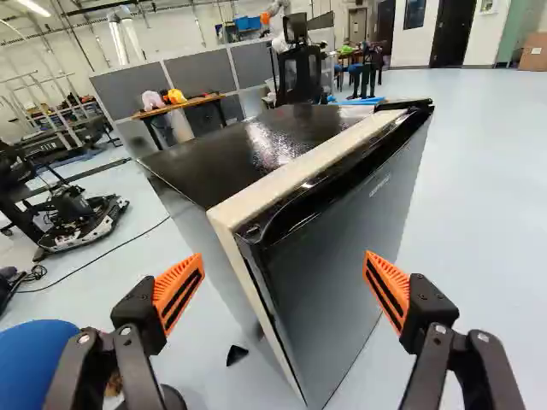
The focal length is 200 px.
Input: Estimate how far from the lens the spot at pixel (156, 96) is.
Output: 7.3 ft
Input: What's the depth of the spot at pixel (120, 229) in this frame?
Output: 5.5 ft
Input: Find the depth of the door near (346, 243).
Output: 1.0 ft
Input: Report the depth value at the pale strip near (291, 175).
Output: 0.8 ft
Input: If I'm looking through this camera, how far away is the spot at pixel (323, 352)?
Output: 1.4 ft
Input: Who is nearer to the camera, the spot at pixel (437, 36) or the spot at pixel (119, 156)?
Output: the spot at pixel (119, 156)
